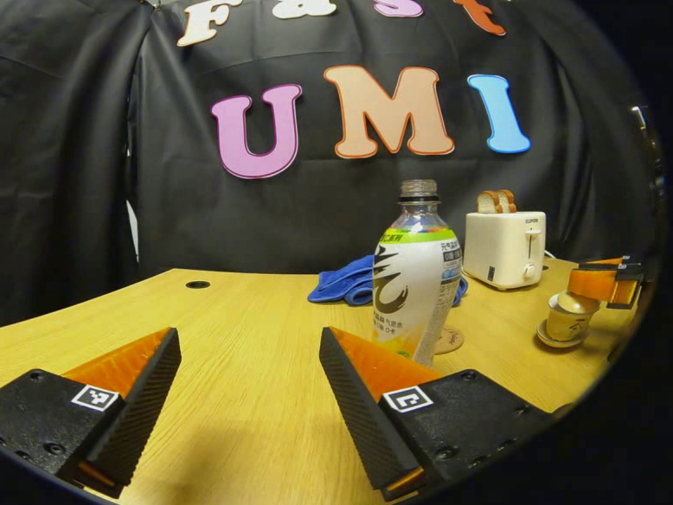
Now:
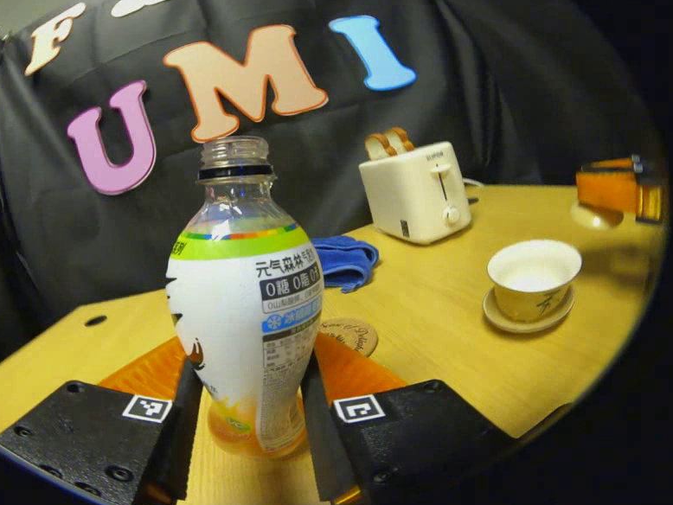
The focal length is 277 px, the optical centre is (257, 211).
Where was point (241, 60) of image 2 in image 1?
[390, 93]
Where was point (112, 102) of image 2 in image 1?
[264, 96]
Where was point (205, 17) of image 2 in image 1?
[361, 42]
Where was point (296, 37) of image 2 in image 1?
[438, 84]
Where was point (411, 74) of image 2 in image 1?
[526, 143]
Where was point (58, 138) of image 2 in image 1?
[200, 113]
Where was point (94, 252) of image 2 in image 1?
[207, 224]
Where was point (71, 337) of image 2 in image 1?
[171, 293]
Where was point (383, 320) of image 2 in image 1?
[467, 330]
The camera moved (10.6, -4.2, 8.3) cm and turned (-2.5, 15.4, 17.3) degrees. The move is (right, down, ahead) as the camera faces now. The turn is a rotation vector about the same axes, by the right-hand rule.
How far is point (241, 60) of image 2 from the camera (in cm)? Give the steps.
Same point in image 1: (390, 93)
Lens distortion: too large to triangulate
Depth by eye ≈ 62.5 cm
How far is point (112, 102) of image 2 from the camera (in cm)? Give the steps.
Same point in image 1: (264, 96)
Lens distortion: too large to triangulate
Depth by eye ≈ 64.1 cm
